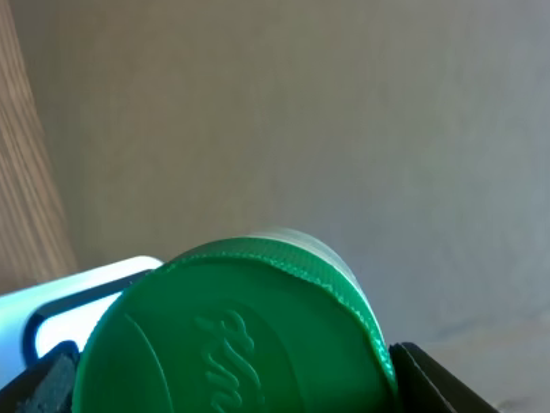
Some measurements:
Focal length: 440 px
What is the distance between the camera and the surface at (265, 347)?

roughly 3.0 inches

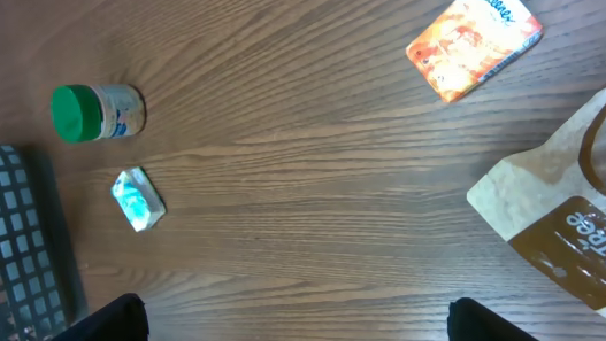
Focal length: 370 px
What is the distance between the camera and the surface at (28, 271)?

roughly 23.4 inches

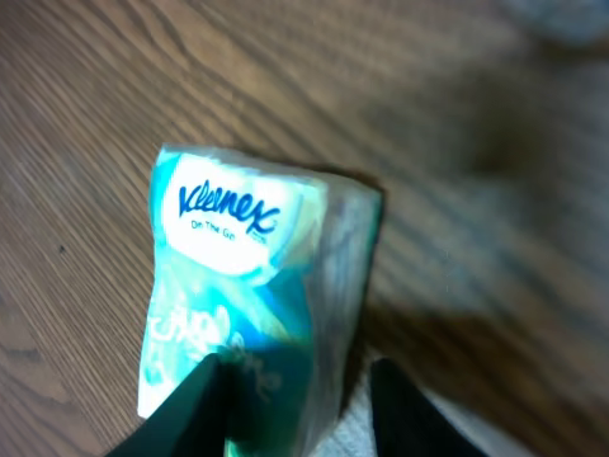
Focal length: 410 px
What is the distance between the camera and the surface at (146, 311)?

roughly 5.9 inches

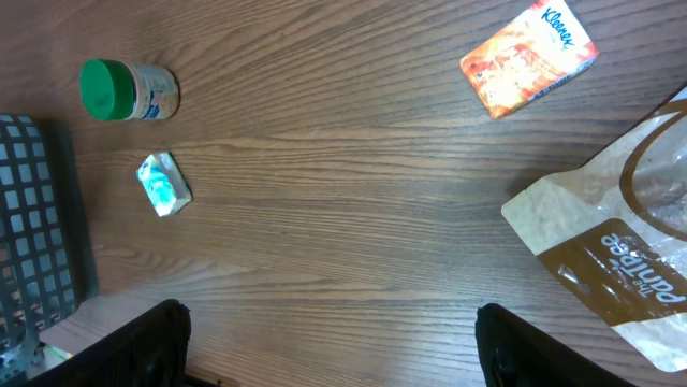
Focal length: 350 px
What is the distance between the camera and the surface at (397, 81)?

roughly 12.3 inches

